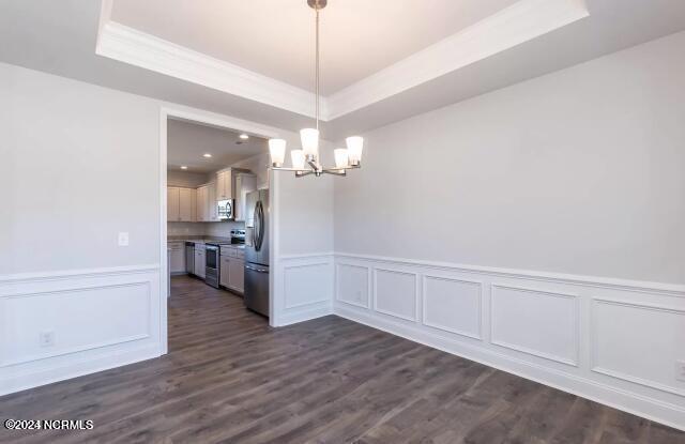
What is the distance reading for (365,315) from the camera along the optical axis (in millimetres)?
4367

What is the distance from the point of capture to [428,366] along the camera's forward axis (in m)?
3.12

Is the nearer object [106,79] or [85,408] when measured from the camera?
[85,408]

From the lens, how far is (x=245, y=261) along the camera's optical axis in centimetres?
514

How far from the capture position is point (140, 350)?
321cm

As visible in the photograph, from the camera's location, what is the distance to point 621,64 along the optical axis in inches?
95.2

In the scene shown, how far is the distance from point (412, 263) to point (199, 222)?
22.8 feet

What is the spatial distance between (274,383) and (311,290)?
189 cm

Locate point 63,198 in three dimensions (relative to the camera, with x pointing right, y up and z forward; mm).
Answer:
(-2400, 203, 2842)

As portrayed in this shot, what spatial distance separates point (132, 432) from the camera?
2.11 metres

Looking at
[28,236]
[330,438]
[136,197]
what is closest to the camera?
[330,438]

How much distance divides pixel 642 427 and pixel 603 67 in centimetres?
255

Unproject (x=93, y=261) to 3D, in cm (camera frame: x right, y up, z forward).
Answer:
(-226, -36, 299)

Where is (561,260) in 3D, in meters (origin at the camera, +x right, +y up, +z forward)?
(1.79, -0.32, 2.71)

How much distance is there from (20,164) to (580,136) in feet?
14.7

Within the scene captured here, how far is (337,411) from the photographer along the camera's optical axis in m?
2.38

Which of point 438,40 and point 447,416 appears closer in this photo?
point 447,416

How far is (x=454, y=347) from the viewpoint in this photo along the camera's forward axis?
341cm

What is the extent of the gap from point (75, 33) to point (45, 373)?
2665 millimetres

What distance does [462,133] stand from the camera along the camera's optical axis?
3.36 meters

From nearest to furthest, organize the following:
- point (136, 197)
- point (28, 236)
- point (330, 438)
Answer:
point (330, 438), point (28, 236), point (136, 197)

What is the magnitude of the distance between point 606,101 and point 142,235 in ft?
13.7
